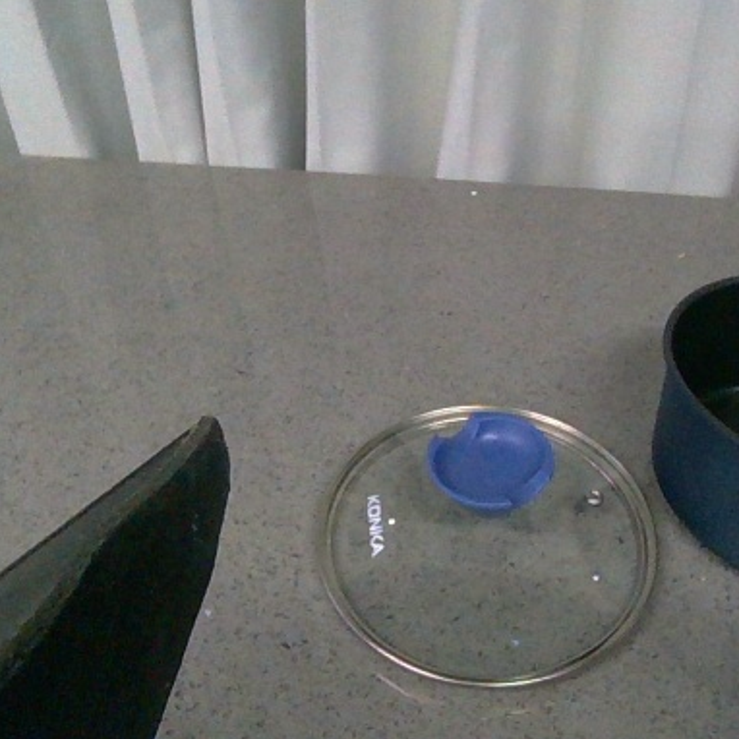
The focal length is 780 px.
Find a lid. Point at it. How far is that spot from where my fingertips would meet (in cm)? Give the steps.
Where the fingertips would meet: pixel (526, 450), depth: about 10.2 cm
Lid: pixel (488, 546), depth: about 38.1 cm
Ahead = object depth - fingertip depth = 38.1 - 10.2 = 27.9 cm
Right of the fingertips: about 0.6 cm
Down from the fingertips: about 10.6 cm
Total distance = sqrt(ahead^2 + right^2 + down^2) = sqrt(27.9^2 + 0.6^2 + 10.6^2) = 29.9 cm
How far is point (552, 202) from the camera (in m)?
0.721
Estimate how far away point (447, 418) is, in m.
0.455
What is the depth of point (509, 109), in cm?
70.7
